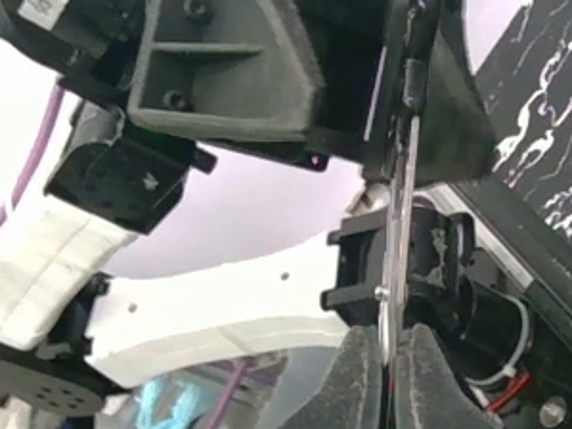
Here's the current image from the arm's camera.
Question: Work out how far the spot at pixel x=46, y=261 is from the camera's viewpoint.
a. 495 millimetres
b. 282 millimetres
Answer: a

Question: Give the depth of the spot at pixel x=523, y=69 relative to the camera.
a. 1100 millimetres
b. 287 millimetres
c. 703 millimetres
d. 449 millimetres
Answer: c

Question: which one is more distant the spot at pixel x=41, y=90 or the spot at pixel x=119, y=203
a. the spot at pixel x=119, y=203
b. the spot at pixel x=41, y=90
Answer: b

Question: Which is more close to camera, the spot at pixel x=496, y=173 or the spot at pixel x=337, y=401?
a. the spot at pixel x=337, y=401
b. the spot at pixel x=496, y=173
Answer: a

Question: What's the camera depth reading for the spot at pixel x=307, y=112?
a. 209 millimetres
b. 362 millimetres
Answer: a

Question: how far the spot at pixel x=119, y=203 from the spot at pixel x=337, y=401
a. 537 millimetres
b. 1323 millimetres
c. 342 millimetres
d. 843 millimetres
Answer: c

